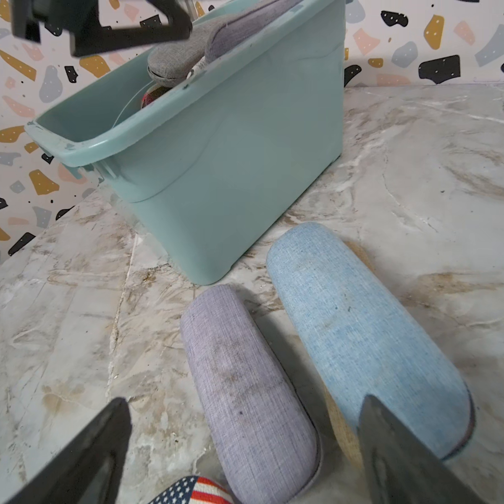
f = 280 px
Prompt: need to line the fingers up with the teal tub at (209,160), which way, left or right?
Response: Left.

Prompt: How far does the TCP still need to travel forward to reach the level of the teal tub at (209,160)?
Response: Roughly 174 millimetres.

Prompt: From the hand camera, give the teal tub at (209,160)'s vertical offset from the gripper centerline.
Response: Up: 46 millimetres.

